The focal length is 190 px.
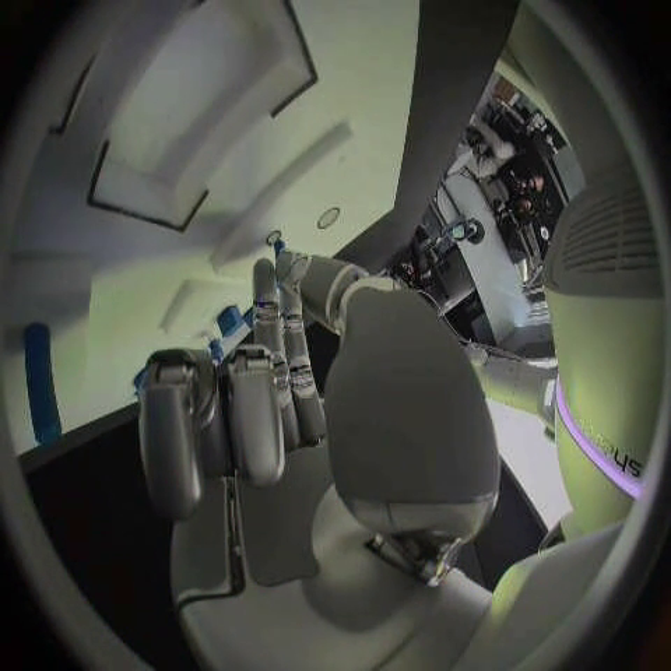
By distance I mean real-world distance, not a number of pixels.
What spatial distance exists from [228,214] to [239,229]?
0.013m

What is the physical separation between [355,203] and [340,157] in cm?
6.9

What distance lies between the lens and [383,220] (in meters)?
0.255

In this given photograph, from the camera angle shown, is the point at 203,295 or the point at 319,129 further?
the point at 203,295

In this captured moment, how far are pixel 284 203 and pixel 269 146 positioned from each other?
3.5 cm

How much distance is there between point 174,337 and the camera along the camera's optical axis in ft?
0.464

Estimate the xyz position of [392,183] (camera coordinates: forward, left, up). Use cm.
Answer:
(16.9, -6.4, 12.7)

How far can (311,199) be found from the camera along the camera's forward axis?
11.6 cm

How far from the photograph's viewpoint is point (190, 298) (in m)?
0.120

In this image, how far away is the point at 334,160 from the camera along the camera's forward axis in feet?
0.317

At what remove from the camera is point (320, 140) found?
0.269 feet

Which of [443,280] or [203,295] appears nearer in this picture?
[203,295]

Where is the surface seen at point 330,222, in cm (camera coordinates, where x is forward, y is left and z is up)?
(16.2, 0.1, 8.2)

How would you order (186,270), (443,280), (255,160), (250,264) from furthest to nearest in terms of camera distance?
(443,280), (250,264), (186,270), (255,160)

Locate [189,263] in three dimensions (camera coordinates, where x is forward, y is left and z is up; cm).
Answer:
(9.5, 8.9, 3.5)

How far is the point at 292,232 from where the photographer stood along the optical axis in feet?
0.453

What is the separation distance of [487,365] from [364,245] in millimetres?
397

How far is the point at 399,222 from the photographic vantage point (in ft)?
1.011

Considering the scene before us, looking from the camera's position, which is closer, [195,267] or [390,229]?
[195,267]

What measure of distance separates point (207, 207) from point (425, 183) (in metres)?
0.276

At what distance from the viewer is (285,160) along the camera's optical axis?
8.2cm

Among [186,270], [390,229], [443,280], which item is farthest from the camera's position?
[443,280]

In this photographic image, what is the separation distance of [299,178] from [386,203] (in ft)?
0.500
